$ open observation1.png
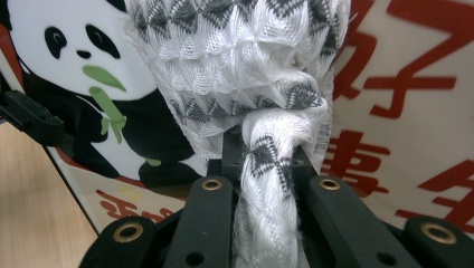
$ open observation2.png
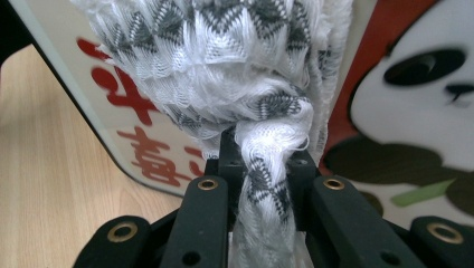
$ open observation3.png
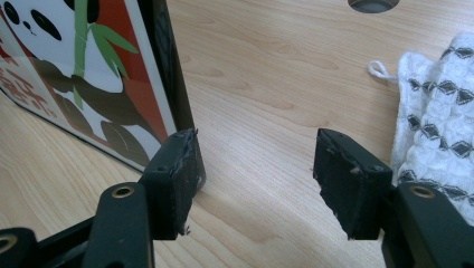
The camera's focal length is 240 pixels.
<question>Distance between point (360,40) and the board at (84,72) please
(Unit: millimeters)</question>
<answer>236</answer>
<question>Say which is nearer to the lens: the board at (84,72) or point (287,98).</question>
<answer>board at (84,72)</answer>
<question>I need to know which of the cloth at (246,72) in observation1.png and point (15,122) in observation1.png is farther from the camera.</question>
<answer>point (15,122) in observation1.png</answer>
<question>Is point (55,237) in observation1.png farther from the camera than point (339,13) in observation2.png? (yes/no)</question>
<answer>Yes.</answer>
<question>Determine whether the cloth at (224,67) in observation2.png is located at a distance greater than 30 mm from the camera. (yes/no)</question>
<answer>Yes.</answer>
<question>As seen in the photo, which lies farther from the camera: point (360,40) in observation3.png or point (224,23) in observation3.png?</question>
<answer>point (224,23) in observation3.png</answer>
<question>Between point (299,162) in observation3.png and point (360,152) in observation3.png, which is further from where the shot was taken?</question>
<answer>point (299,162) in observation3.png</answer>
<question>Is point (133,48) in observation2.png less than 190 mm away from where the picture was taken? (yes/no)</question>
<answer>Yes.</answer>
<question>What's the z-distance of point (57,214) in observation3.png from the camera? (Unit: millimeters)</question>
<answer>213</answer>
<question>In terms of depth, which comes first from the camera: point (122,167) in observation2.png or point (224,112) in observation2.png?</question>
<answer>point (224,112) in observation2.png</answer>
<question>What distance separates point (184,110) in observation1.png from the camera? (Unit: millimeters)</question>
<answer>88</answer>
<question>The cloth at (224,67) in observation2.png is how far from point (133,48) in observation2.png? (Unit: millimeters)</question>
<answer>32</answer>
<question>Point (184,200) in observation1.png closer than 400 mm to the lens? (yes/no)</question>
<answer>Yes.</answer>
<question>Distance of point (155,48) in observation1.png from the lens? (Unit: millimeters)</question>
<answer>76</answer>
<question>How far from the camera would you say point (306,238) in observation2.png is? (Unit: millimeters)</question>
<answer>77</answer>
